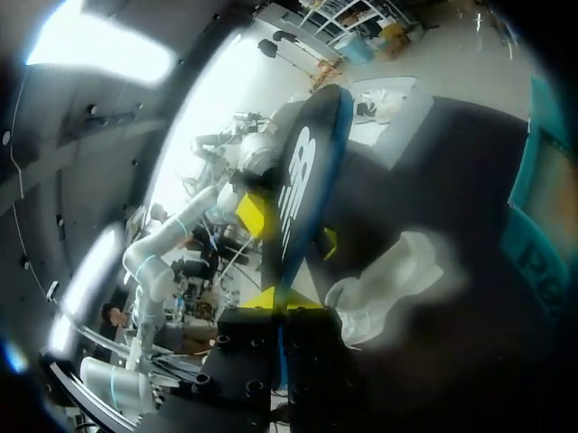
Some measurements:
- Tell me the distance from the viewpoint to pixel (196, 85).
- 3.21 m
- In this image, is pixel (157, 184) over 2 m away from the camera? (yes/no)
- yes
- Is pixel (335, 254) farther from the camera than pixel (121, 191)? (yes/no)
- no
- Please report the distance between the lens and pixel (387, 209).
- 0.42 m
- How far is pixel (153, 124) from where the picture was taken?
- 3.13 m
- What's the depth to pixel (200, 107)?
- 3.48 m
